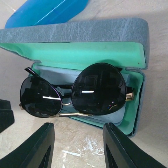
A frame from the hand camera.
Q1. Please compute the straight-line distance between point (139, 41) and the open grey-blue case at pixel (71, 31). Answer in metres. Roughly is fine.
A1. 0.05 m

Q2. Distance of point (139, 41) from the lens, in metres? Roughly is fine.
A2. 0.08 m

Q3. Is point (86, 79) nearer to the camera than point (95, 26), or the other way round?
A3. Point (95, 26)

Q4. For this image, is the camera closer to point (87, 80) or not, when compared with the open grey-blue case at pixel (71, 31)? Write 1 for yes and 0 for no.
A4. 0

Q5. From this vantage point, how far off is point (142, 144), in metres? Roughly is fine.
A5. 0.14 m

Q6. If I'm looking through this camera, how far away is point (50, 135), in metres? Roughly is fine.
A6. 0.09 m

